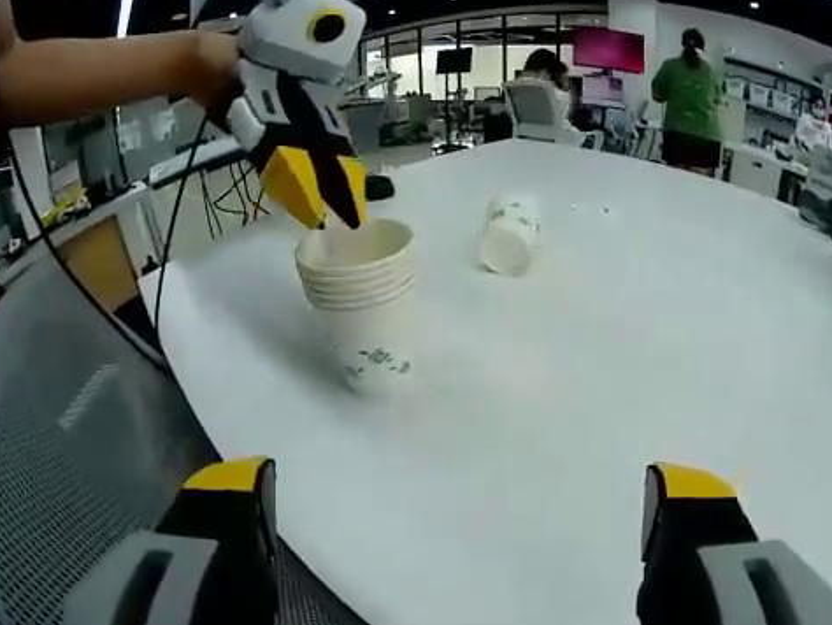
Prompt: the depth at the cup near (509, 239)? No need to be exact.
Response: 14 inches.

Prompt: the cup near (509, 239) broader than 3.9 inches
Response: No

